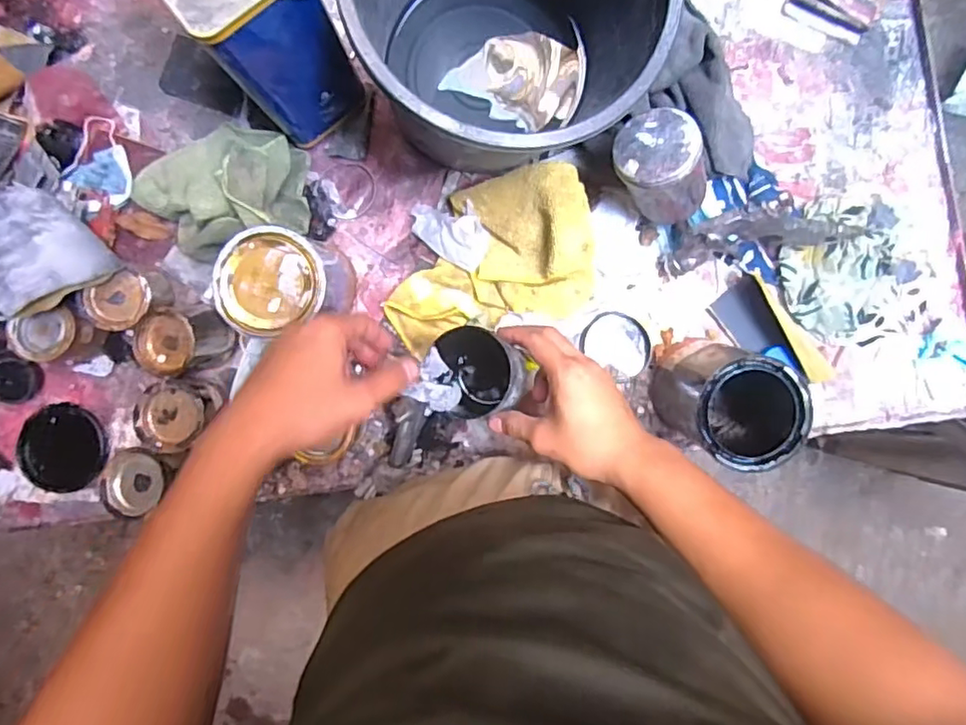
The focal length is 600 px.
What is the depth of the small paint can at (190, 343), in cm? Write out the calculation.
Edges: (131, 342), (236, 342)
Actual size ≈ 11.3 cm
Size in pixels = 236 − 131 = 105 px
Distance = focal length × actual size / size in pixels = 600 × 11.3 / 105 = 64.6 cm
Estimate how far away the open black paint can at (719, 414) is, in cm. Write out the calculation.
Edges: (652, 406), (812, 406)
Actual size ≈ 16.1 cm
Size in pixels = 812 − 652 = 160 px
Distance = focal length × actual size / size in pixels = 600 × 16.1 / 160 = 60.4 cm
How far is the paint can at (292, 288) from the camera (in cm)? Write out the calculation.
Edges: (211, 281), (355, 281)
Actual size ≈ 15.0 cm
Size in pixels = 355 − 211 = 144 px
Distance = focal length × actual size / size in pixels = 600 × 15.0 / 144 = 62.5 cm
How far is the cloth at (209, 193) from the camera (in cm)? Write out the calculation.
Edges: (129, 201), (307, 201)
Actual size ≈ 19.4 cm
Size in pixels = 307 − 129 = 178 px
Distance = focal length × actual size / size in pixels = 600 × 19.4 / 178 = 65.4 cm
